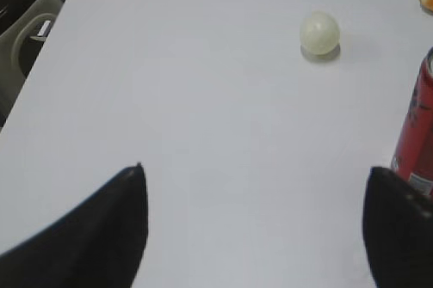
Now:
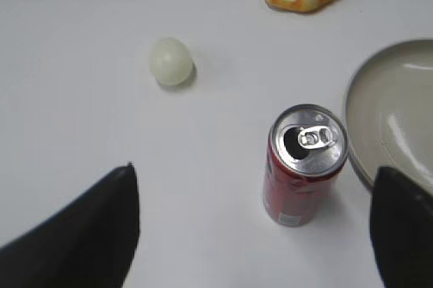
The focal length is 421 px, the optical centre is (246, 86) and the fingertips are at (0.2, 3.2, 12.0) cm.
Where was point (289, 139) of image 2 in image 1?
out of view
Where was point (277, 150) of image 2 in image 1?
[431, 70]
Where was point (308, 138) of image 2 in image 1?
out of view
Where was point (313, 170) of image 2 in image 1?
out of view
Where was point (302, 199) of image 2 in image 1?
out of view
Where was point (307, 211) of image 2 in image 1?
out of view
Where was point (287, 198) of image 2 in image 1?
[427, 142]
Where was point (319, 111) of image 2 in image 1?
out of view
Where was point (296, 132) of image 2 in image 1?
out of view
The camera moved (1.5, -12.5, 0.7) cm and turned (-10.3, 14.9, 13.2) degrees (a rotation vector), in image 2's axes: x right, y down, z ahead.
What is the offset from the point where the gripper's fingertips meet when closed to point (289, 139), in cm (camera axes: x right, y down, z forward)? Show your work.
In image 1: out of view, so can't triangulate
Depth ~ 29.1 cm
Right of the camera = (x - centre x) * depth / focal length = (289 - 246) * 29.1 / 421 = 3.0 cm
Down from the camera = (y - centre y) * depth / focal length = (139 - 86) * 29.1 / 421 = 3.7 cm
From the fingertips = (right, down, depth) - fingertips = (3.0, 3.7, 29.1) - (0.2, 3.2, 12.0) = (2.8, 0.5, 17.1) cm
Between the fingers? no
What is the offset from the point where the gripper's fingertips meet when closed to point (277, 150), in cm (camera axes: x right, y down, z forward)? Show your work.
In image 1: (431, 70)
Lens distortion: small
With the camera's turn undone = (431, 70) rotated by (10.3, -14.9, -13.2) degrees = (299, -31)
Disparity in y = -31 - 150 = -181 px
Pixels from centre = -31 - 86 = -117 px
Depth = (focal length * move down - pixels from centre * move ahead) / disparity = (421 * (-12.5) - (-117) * 0.7) / (-181) = (-5262.5 - (-81.9)) / (-181) = -5180.6 / (-181) = 28.6 cm
Right of the camera = (x - centre x) * depth / focal length = (277 - 246) * 28.6 / 421 = 2.1 cm
Down from the camera = (y - centre y) * depth / focal length = (150 - 86) * 28.6 / 421 = 4.3 cm
From the fingertips = (right, down, depth) - fingertips = (2.1, 4.3, 28.6) - (0.2, 3.2, 12.0) = (1.9, 1.1, 16.6) cm
Between the fingers? no
